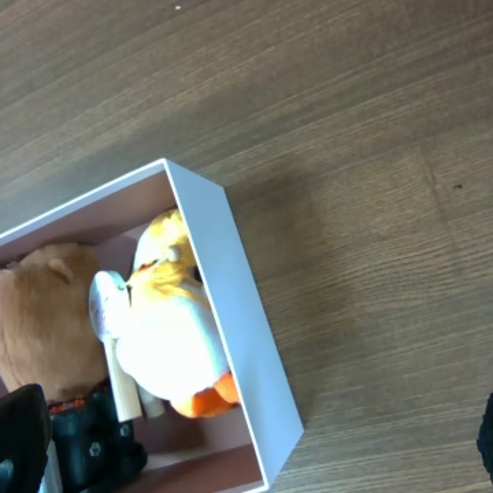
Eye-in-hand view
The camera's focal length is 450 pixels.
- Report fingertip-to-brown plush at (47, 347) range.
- 9.5 in.
